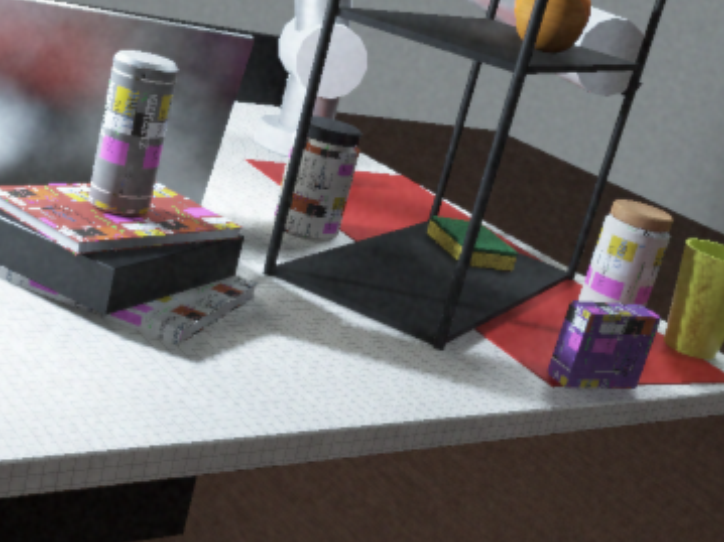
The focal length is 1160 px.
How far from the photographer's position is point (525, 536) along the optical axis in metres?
2.56

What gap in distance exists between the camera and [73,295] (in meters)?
0.92

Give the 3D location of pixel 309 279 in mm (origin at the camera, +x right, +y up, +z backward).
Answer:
(-51, -8, -1128)

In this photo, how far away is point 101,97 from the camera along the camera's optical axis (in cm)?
114.9

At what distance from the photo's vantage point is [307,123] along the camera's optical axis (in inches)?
42.71

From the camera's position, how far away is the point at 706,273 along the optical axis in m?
1.20

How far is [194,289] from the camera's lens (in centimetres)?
101.2

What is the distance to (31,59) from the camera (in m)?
1.09

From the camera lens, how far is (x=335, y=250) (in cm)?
123.7

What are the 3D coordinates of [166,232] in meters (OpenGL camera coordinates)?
(-0.165, 0.032, -0.975)

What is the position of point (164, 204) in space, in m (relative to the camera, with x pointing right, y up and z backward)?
(-0.179, 0.060, -1.049)

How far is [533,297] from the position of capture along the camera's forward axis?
128.4cm

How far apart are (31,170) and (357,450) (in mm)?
495
